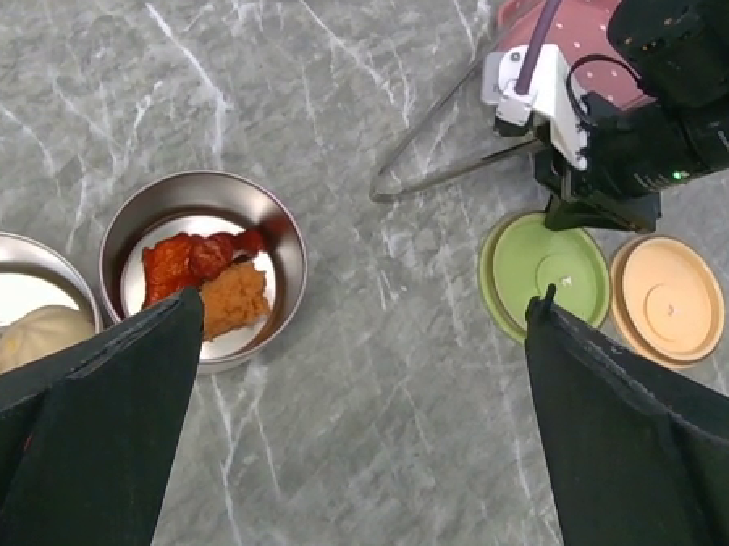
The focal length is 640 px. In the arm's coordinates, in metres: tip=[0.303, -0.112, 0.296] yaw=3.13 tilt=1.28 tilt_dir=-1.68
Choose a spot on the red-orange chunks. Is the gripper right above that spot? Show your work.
Red-orange chunks: pixel (170, 265)
Spot straight below the gripper: (238, 419)
Offset right in the image ≈ -0.053 m
Offset up in the image ≈ 0.084 m
Image right, in the arm's axes = (cos(yaw), sin(yaw)) = (cos(3.13), sin(3.13)) = (-1.000, 0.012)
Image up, in the arm's axes = (-sin(yaw), cos(yaw)) = (-0.012, -1.000)
Move = offset right × image right + offset up × image up = -0.053 × (-1.000, 0.012) + 0.084 × (-0.012, -1.000) = (0.052, -0.085) m
Target = tip + move = (0.303, -0.112) + (0.052, -0.085) = (0.355, -0.197) m
Length of the move = √(0.052² + (-0.085)²) = 0.100 m
Lined up (within 0.02 m)? 0.100 ≥ 0.02, so no
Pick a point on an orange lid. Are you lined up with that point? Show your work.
Orange lid: pixel (666, 301)
Spot straight below the gripper: (238, 419)
Offset right in the image ≈ 0.340 m
Offset up in the image ≈ 0.108 m
Image right, in the arm's axes = (cos(yaw), sin(yaw)) = (cos(3.13), sin(3.13)) = (-1.000, 0.012)
Image up, in the arm's axes = (-sin(yaw), cos(yaw)) = (-0.012, -1.000)
Move = offset right × image right + offset up × image up = 0.340 × (-1.000, 0.012) + 0.108 × (-0.012, -1.000) = (-0.341, -0.104) m
Target = tip + move = (0.303, -0.112) + (-0.341, -0.104) = (-0.038, -0.216) m
Length of the move = √((-0.341)² + (-0.104)²) = 0.357 m
Lined up (within 0.02 m)? 0.357 ≥ 0.02, so no
